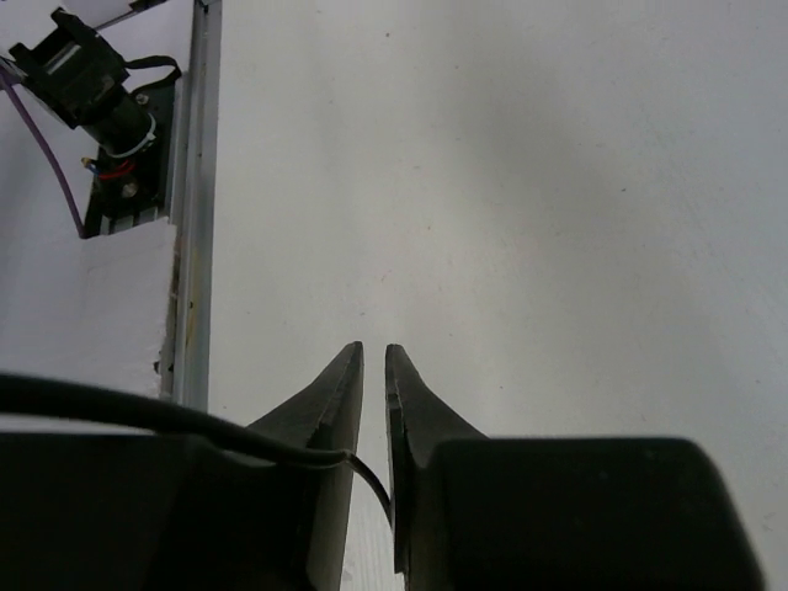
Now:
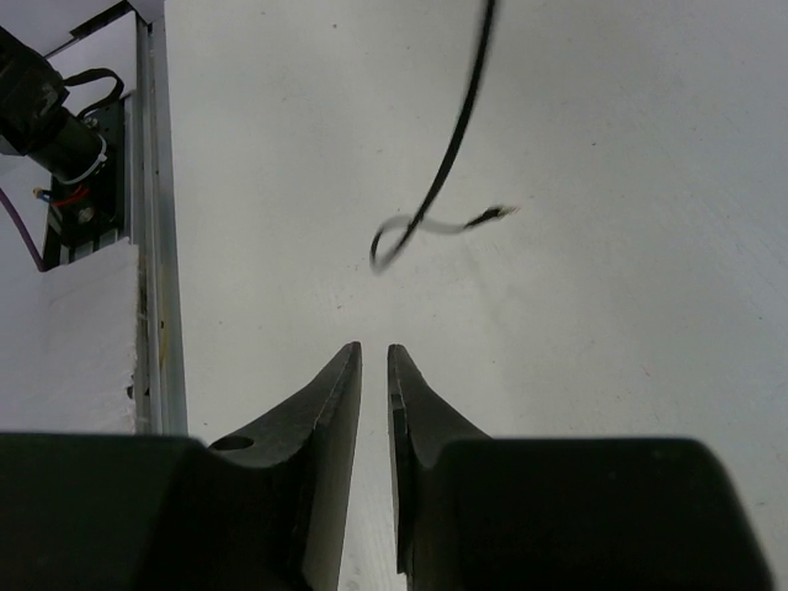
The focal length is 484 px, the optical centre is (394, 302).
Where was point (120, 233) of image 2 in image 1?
[159, 211]
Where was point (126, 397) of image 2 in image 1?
[152, 371]
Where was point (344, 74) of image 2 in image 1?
[391, 85]
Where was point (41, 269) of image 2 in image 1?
[82, 236]
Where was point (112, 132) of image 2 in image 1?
[161, 111]
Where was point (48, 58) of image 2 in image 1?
[107, 33]
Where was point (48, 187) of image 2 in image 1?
[95, 157]
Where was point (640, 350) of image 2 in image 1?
[639, 395]
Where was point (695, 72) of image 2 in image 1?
[730, 132]
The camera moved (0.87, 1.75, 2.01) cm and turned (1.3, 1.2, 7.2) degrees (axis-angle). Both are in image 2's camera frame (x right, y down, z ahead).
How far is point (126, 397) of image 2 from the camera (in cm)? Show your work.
Match in image 1: (152, 371)
Lens distortion: small
With the camera's turn undone = (152, 371) rotated by (-1.3, -1.2, -7.2) degrees = (150, 414)
Disparity in x = 150 − 126 = 24 px
Pixels from centre = 150 − 394 = -244 px
Depth = (focal length × move right − pixels from centre × move ahead) / disparity = (484 × 0.87 − (-244) × 2.01) / 24 = (421.08 − (-490.44)) / 24 = 911.52 / 24 = 38.0 cm
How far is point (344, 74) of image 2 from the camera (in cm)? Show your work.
Match in image 1: (391, 85)
Lens distortion: small
With the camera's turn undone = (391, 85) rotated by (-1.3, -1.2, -7.2) degrees = (355, 101)
Disparity in y = 101 − 74 = 27 px
Pixels from centre = 101 − 302 = -201 px
Depth = (focal length × move down − pixels from centre × move ahead) / disparity = (484 × 1.75 − (-201) × 2.01) / 27 = (847 − (-404.01)) / 27 = 1251.01 / 27 = 46.3 cm
